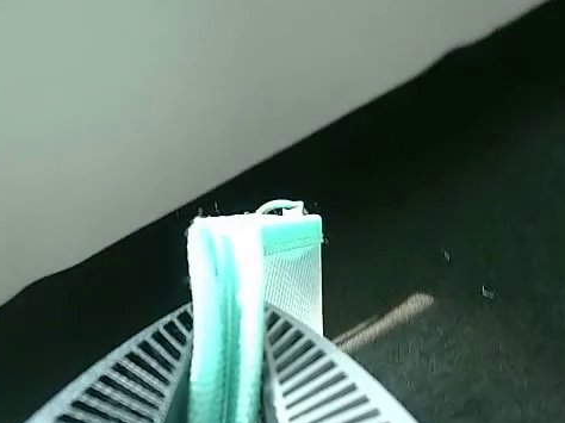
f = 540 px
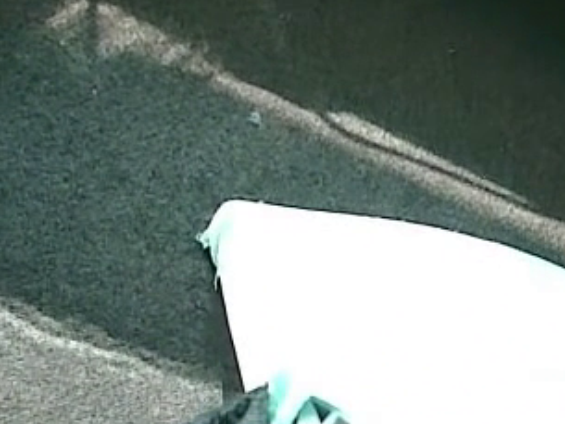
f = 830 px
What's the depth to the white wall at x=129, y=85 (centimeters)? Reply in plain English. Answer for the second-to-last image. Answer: It's roughly 34.7 centimetres from the lens.
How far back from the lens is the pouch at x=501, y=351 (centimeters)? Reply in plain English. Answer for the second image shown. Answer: It's 18.7 centimetres away.
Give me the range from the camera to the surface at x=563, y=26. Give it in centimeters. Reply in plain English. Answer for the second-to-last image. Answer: 51.5 centimetres, roughly.
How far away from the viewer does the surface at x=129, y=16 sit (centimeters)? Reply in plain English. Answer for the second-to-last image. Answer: About 32.0 centimetres.
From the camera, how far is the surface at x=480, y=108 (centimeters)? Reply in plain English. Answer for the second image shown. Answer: About 34.6 centimetres.
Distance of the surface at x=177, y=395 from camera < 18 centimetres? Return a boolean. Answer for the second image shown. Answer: False
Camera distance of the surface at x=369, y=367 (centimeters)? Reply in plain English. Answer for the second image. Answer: The surface at x=369, y=367 sits about 18.0 centimetres away.
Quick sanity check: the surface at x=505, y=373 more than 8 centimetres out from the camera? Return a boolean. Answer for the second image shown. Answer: True
